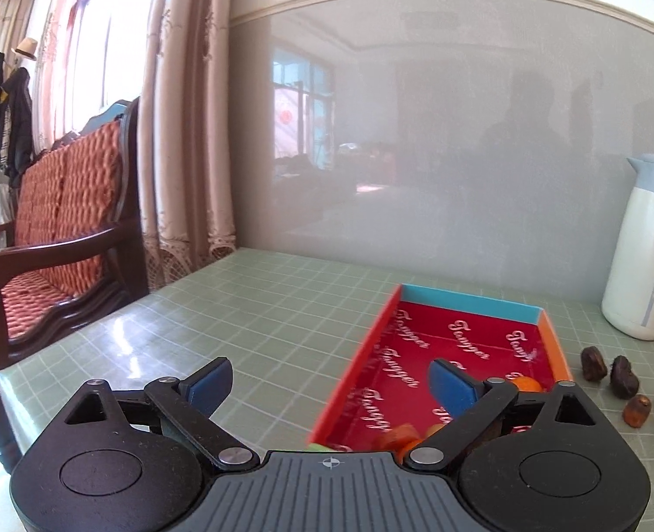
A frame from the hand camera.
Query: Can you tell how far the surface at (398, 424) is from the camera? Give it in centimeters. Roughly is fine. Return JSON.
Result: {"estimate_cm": 23}
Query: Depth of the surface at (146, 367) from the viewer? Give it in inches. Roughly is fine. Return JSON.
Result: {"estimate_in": 11}
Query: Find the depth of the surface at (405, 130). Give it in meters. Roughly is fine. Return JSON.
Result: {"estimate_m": 0.51}
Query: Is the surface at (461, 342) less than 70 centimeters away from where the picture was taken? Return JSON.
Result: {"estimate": true}
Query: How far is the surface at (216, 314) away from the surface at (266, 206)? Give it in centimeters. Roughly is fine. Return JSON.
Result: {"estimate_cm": 34}
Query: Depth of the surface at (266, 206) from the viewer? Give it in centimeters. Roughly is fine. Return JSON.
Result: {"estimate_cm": 68}
